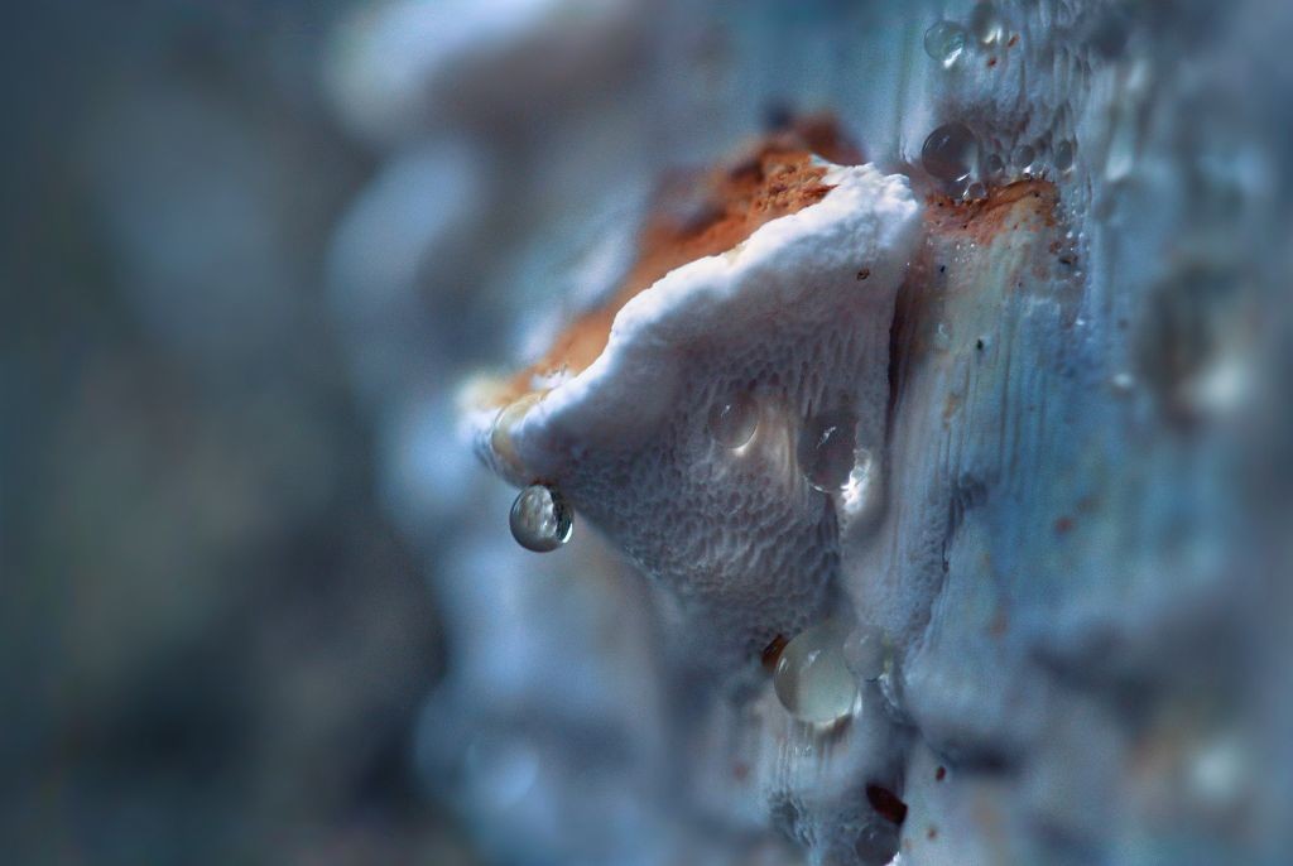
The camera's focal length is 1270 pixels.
1. Camera-to-small water bead @ (816,674) range? I need it in centimetres.
4.1 cm.
2. How much distance separates the camera from the white fungus cap @ (695,361)? I need it in centimetres.
3.7 cm.
3. Does point (914,415) sit beyond the 9 cm mark from the camera? Answer yes or no.
No.
4. Please estimate how far the white fungus cap @ (695,361) lies from the small water bead @ (816,674). I need it in centimetres.
1.1 cm.
